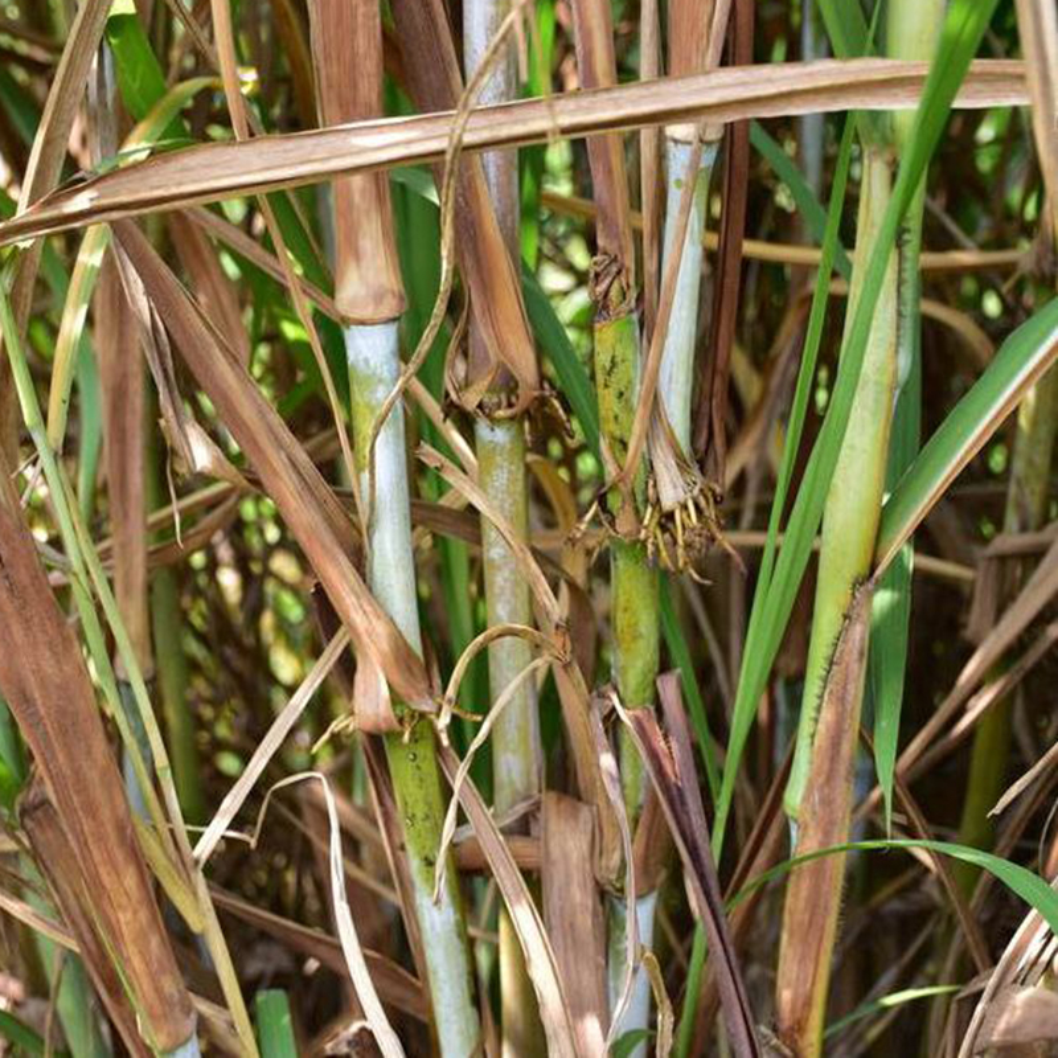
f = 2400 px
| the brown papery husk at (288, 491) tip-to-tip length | 22.3 cm |
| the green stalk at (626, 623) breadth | 1.7 cm |
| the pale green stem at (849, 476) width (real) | 1.8 cm |
